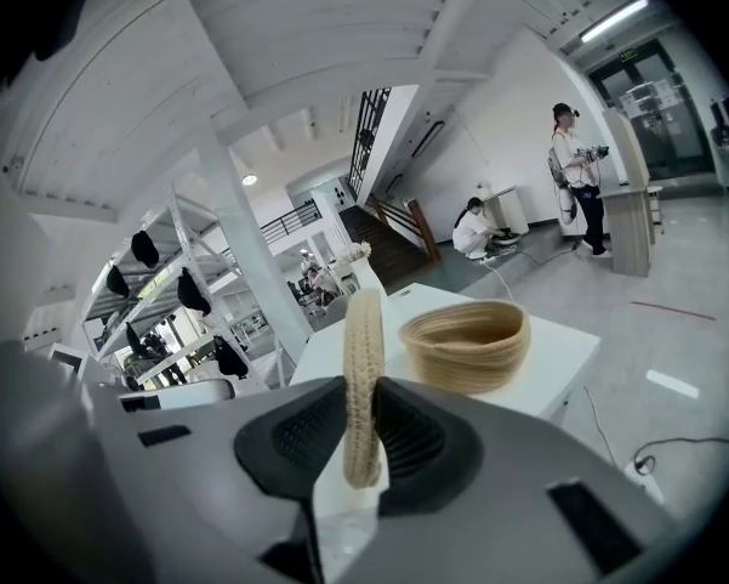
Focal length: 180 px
Input: What is the depth value of the woven box @ (466,341) in m? Leave out the unit.
Output: 0.31
Input: Between the woven lid @ (359,373) and the spot at (286,194), which is further from where the shot was taken?
Output: spot at (286,194)
Input: Give the depth of the spot at (314,162) relative to the camera. I need it in m. Leave out the unit.
Output: 5.57
